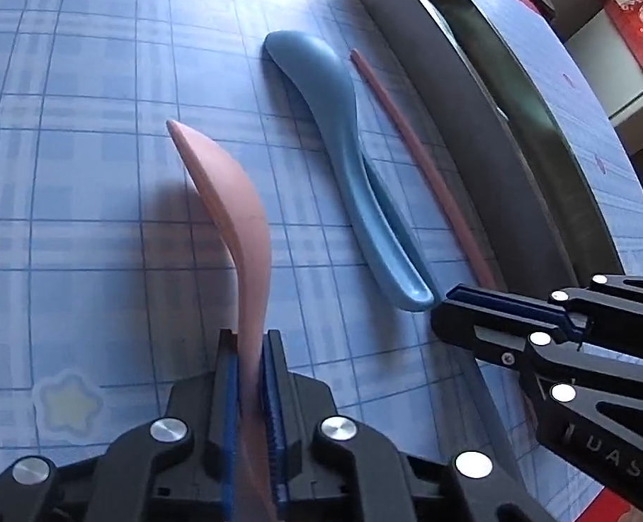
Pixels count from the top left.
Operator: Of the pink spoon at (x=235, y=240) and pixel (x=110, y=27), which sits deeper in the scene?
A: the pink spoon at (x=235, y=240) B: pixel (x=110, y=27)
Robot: B
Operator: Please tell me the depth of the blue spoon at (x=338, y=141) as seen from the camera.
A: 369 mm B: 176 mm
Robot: B
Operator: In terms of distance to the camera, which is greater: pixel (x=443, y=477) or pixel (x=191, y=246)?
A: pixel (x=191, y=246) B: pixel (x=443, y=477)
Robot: A
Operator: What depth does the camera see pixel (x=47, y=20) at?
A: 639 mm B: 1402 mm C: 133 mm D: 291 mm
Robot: C
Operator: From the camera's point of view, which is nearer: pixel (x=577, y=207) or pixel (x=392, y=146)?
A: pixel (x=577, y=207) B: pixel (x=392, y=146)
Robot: B
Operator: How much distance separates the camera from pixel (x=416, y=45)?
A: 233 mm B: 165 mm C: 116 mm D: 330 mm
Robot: A
